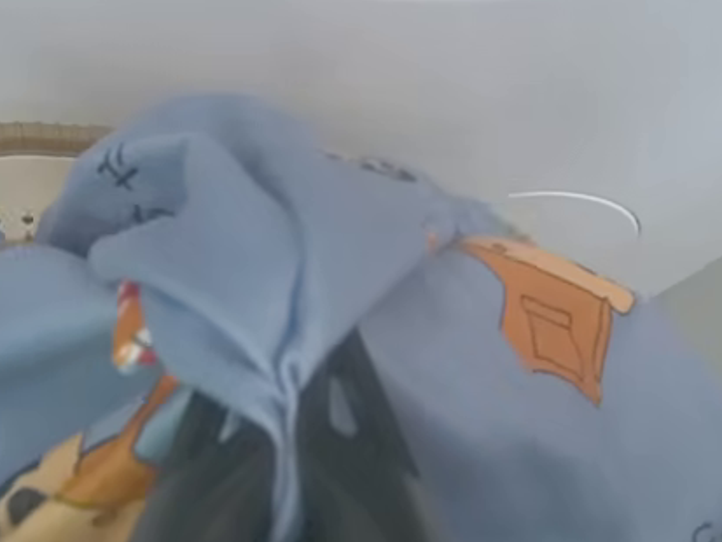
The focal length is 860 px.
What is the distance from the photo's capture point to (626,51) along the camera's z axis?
30.5cm

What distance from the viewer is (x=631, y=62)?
0.309 meters

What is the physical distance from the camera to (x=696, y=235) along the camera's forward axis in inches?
17.72

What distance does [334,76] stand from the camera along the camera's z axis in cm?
31.0

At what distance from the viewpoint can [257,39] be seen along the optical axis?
0.290 meters

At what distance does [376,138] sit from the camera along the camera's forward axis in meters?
0.353

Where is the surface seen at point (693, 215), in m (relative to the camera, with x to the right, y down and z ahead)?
(0.163, -0.028, 0.430)

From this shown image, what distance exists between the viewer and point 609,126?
35.0 cm

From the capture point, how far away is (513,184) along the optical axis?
0.392 metres

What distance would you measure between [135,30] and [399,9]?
0.297 ft

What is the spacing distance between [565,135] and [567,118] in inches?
0.55

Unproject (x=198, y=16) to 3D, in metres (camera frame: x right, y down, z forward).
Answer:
(-0.055, -0.085, 0.278)

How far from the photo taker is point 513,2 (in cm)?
27.8

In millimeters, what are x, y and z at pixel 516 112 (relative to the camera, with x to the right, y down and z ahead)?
(61, -63, 338)
